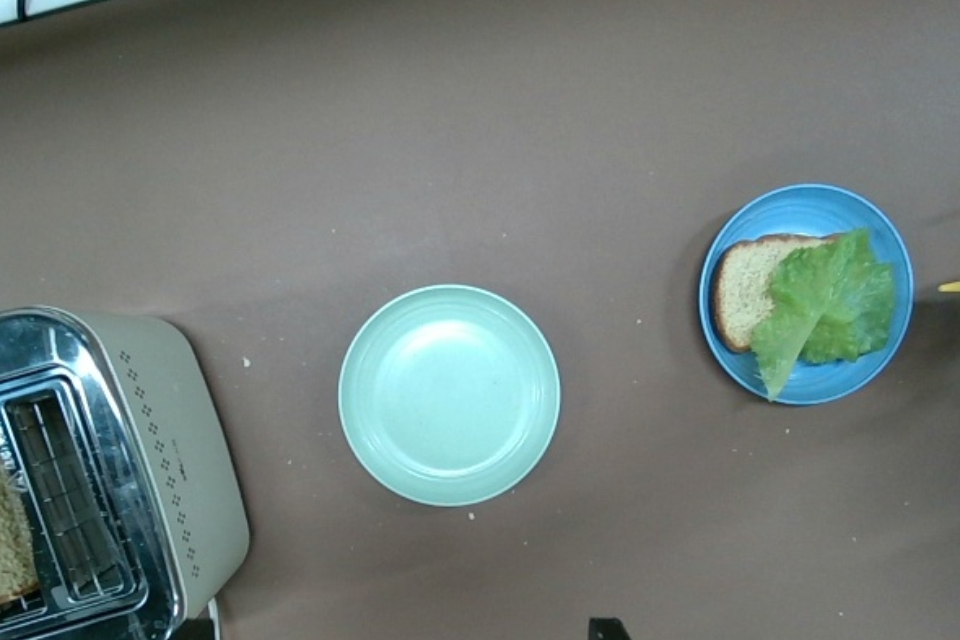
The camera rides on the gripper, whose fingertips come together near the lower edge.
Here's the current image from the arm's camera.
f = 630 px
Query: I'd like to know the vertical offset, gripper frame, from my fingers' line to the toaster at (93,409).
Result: Up 31 mm.
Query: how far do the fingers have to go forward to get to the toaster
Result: ~242 mm.
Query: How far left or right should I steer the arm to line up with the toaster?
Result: Left 216 mm.
